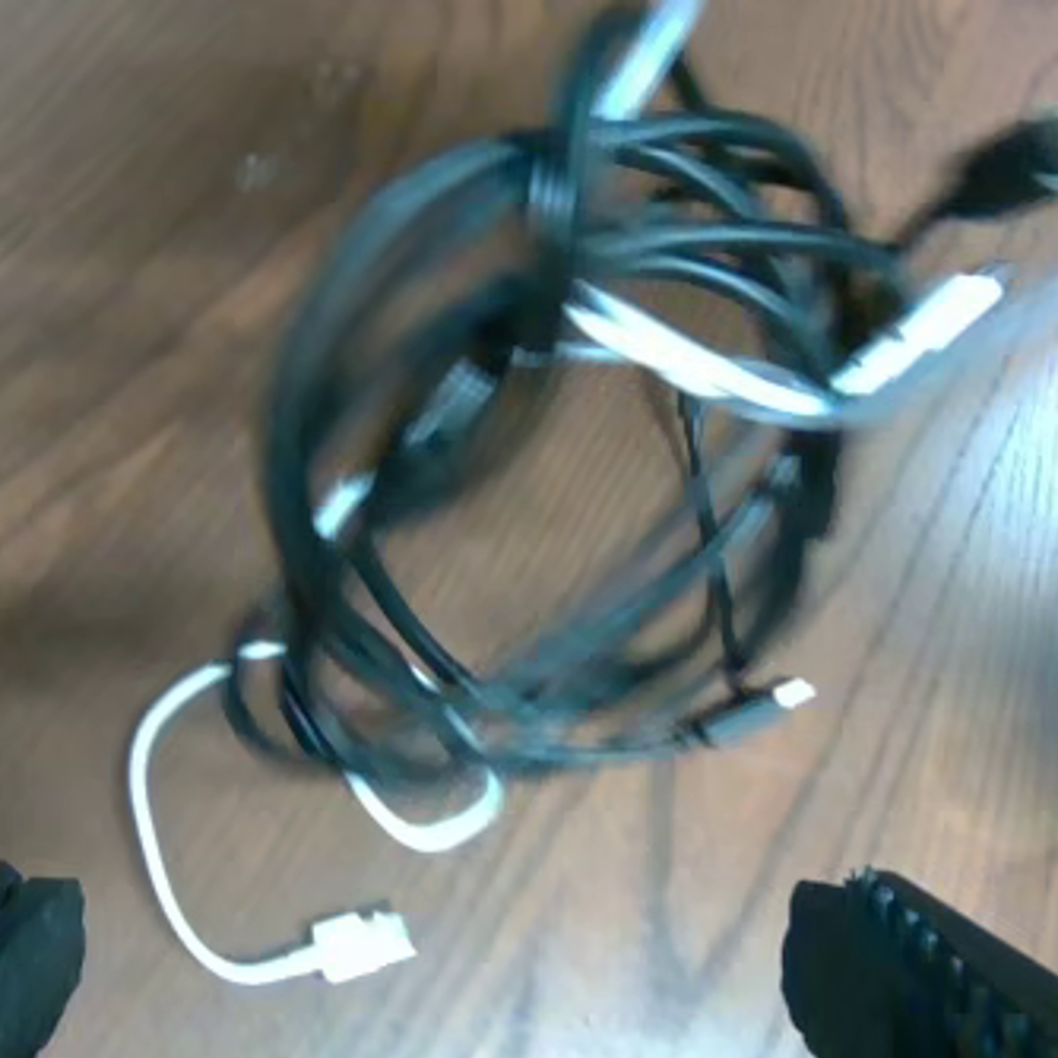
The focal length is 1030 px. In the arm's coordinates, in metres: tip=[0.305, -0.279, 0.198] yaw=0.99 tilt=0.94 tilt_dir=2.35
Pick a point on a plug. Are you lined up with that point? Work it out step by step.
Plug: pixel (362, 945)
Going straight down, the gripper lands at: (226, 1025)
Error right in the image ≈ 0.036 m
Error up in the image ≈ 0.021 m
Image right, in the arm's axes = (cos(yaw), sin(yaw)) = (cos(0.99), sin(0.99)) = (0.549, 0.836)
Image up, in the arm's axes = (-sin(yaw), cos(yaw)) = (-0.836, 0.549)
Move = error right × image right + error up × image up = 0.036 × (0.549, 0.836) + 0.021 × (-0.836, 0.549) = (0.002, 0.042) m
Goal = tip + move = (0.305, -0.279) + (0.002, 0.042) = (0.307, -0.237) m
Distance to move = √(0.002² + 0.042²) = 0.042 m
Lined up (within 0.02 m)? 0.042 ≥ 0.02, so no
